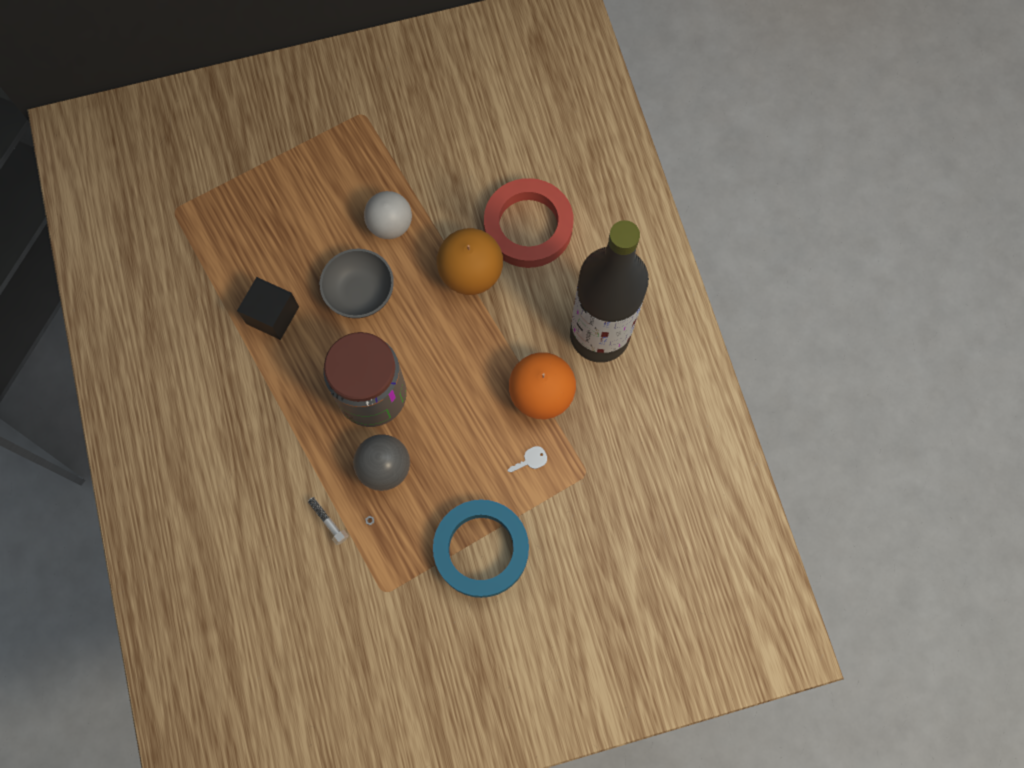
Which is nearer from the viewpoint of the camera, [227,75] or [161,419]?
[161,419]

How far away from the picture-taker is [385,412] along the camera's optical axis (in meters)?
1.263

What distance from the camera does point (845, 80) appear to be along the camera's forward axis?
248.0cm

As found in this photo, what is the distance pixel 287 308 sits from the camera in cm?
131.5

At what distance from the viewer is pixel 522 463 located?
1295 mm

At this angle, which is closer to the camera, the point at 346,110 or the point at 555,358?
the point at 555,358

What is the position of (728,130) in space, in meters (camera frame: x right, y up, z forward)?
(0.494, 0.579, 2.442)

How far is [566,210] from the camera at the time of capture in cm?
136.7

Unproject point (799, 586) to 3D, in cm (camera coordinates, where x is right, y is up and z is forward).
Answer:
(33.8, -23.8, 125.8)

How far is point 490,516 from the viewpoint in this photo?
1.257 metres

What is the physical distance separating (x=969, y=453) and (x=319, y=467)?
4.962ft

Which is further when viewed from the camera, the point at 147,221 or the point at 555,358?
the point at 147,221

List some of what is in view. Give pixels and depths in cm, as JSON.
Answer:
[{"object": "bowl", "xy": [356, 283], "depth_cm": 135.8}]

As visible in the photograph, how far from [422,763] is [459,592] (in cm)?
19.3

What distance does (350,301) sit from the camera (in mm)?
1351

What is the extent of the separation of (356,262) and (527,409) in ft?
0.980

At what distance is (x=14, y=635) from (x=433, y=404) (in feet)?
4.227

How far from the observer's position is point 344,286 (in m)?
1.357
